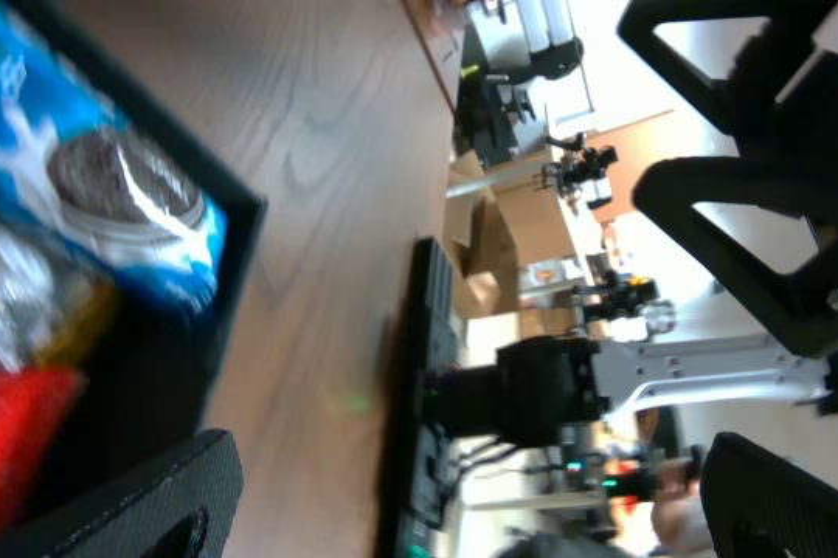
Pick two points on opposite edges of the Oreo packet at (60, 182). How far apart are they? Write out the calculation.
Real size ≈ 4.0 cm
Endpoints: (25, 222), (122, 114)
Apparent size = √((122 - 25)² + (222 - 114)²) = 145 px
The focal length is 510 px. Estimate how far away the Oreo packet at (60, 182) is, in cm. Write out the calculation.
Distance from the camera = focal length × real size / apparent size = 510 × 4.0 / 145 = 14.1 cm
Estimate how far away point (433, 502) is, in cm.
41.4
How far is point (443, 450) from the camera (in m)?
0.440
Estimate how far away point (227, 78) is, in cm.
33.1
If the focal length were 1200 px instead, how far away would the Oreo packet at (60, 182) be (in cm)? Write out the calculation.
Distance from the camera = focal length × real size / apparent size = 1200 × 4.0 / 145 = 33.1 cm
